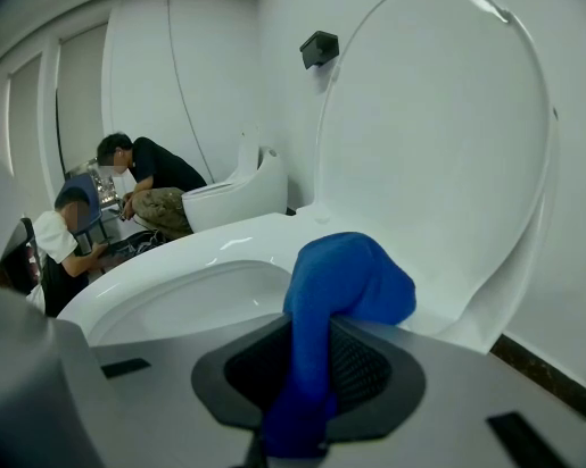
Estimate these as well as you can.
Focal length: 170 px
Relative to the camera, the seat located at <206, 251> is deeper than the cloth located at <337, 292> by 7.3 inches.
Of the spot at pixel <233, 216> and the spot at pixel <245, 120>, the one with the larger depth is the spot at pixel <245, 120>.
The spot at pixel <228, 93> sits 49.1 inches from the camera.
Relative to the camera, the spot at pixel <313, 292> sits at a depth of 4.0 inches.
